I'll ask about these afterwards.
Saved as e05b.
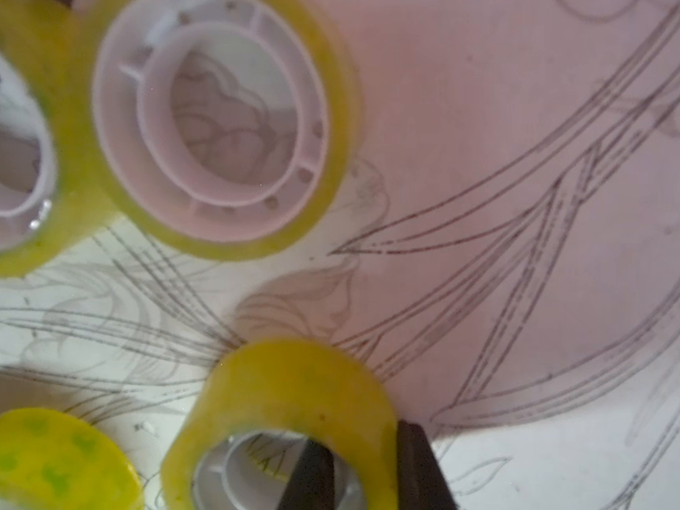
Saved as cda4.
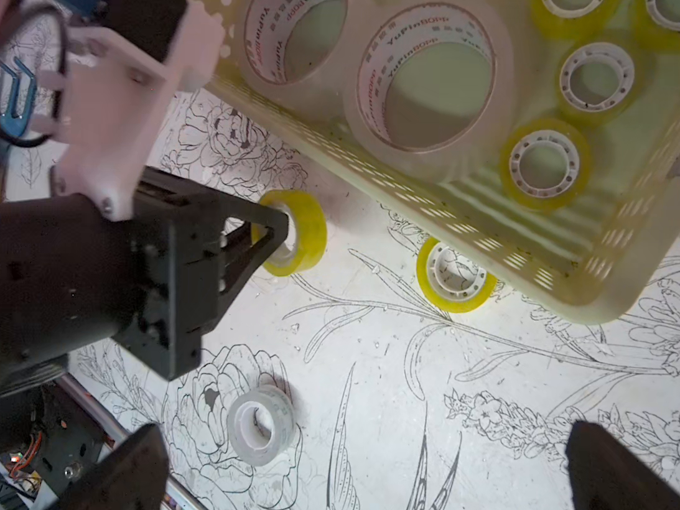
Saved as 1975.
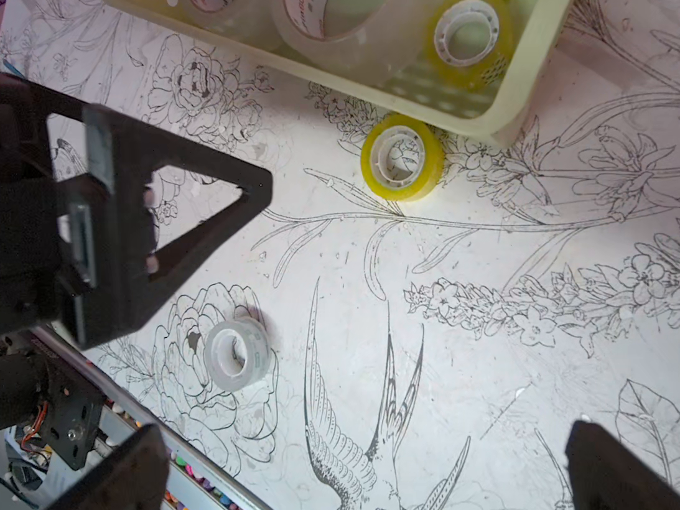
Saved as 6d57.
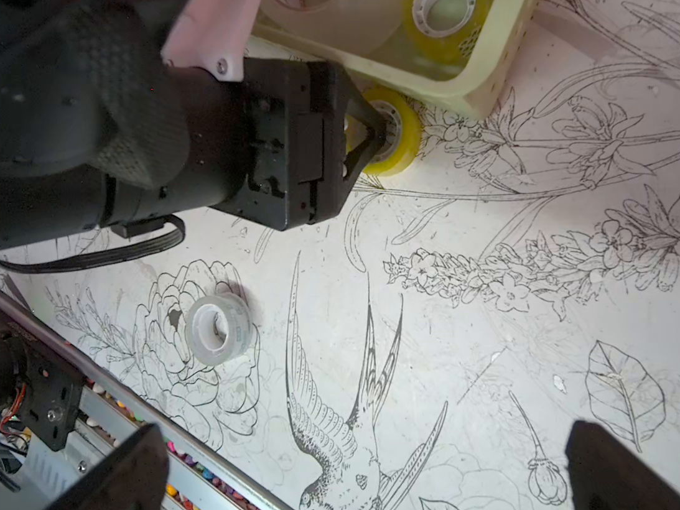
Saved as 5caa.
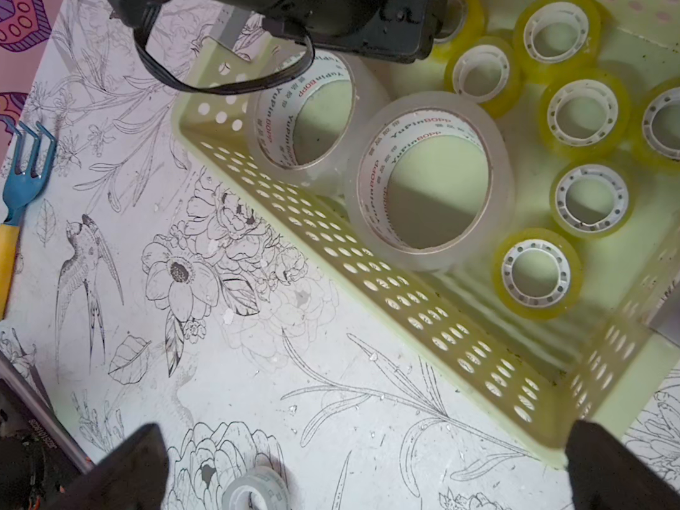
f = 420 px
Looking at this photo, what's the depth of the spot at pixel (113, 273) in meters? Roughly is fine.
0.43m
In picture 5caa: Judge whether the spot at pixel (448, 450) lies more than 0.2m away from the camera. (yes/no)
yes
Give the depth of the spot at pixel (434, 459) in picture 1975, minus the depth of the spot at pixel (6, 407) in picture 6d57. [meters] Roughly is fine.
-0.18m
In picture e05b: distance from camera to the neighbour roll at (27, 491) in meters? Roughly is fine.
0.10m
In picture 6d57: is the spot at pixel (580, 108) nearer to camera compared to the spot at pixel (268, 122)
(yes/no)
no
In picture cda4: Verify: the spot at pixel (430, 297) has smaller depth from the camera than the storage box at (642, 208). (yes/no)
no
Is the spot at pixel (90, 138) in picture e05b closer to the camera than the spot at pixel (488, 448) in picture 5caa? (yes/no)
yes
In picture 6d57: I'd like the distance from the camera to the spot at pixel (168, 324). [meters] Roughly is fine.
0.36m
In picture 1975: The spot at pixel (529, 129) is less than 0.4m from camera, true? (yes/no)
yes
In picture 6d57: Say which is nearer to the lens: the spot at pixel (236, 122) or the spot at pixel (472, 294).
the spot at pixel (236, 122)
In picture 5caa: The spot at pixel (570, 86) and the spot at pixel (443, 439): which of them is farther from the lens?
the spot at pixel (443, 439)
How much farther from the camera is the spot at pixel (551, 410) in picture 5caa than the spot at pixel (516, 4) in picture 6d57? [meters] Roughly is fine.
0.06m
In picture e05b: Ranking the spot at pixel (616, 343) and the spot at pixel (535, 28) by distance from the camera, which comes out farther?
the spot at pixel (616, 343)
